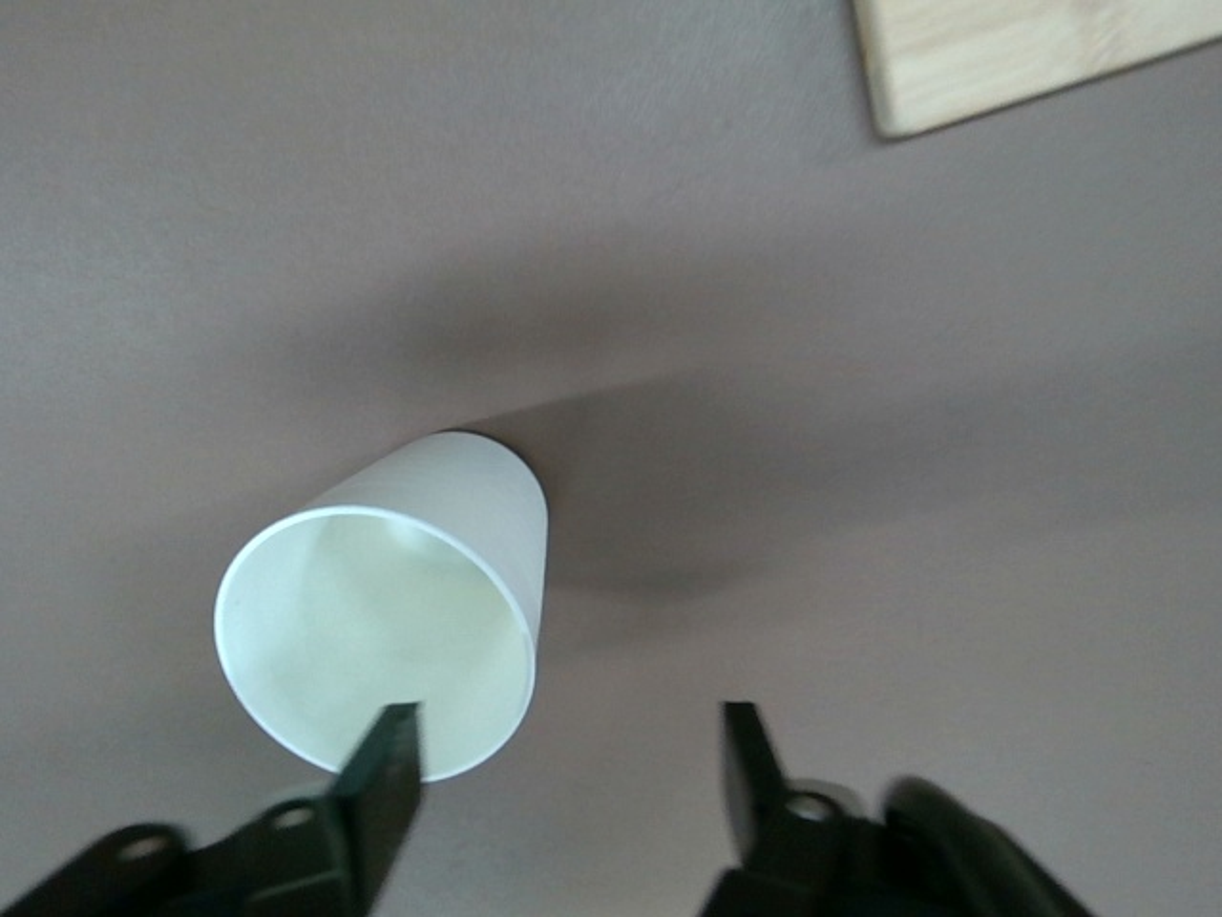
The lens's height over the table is 9 inches.
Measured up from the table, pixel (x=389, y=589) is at 1 inch.
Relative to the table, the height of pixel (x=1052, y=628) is 0 inches.
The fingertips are 4 inches off the table.
